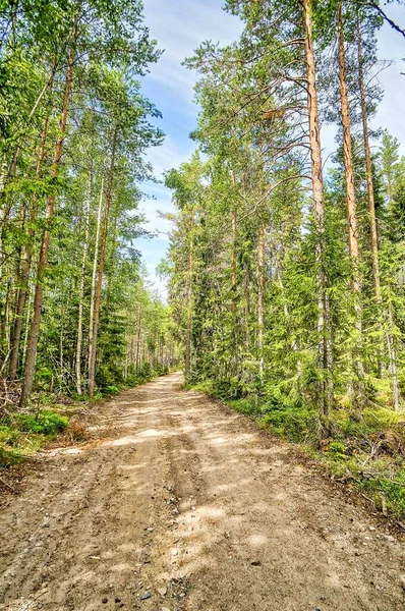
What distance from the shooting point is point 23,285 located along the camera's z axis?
8578mm

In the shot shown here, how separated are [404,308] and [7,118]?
12955 mm

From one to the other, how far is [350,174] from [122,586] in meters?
13.5

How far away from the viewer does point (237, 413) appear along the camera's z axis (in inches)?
478

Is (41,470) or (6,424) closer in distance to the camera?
(41,470)

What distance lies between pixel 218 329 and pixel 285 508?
577 inches

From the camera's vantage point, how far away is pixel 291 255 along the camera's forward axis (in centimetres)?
1034

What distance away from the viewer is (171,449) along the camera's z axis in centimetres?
771

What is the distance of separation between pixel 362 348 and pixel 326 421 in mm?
2136

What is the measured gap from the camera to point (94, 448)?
771 cm

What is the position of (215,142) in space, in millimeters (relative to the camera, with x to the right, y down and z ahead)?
(423, -5436, 9805)

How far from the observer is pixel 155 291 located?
167 ft

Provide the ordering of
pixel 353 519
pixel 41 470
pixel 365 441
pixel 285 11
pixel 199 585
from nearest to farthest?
pixel 199 585 < pixel 353 519 < pixel 41 470 < pixel 365 441 < pixel 285 11

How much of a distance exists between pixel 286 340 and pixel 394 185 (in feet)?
98.9

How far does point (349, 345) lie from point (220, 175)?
24.6 ft

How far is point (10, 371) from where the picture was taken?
1084 cm

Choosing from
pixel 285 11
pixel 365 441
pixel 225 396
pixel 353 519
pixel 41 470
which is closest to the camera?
pixel 353 519

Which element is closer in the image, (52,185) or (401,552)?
(401,552)

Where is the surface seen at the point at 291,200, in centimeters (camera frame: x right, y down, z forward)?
(360, -426, 1191)

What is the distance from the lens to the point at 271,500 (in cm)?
504

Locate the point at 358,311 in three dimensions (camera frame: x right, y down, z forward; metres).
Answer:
(5.10, 0.18, 9.62)

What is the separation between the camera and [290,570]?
135 inches

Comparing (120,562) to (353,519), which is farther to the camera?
(353,519)
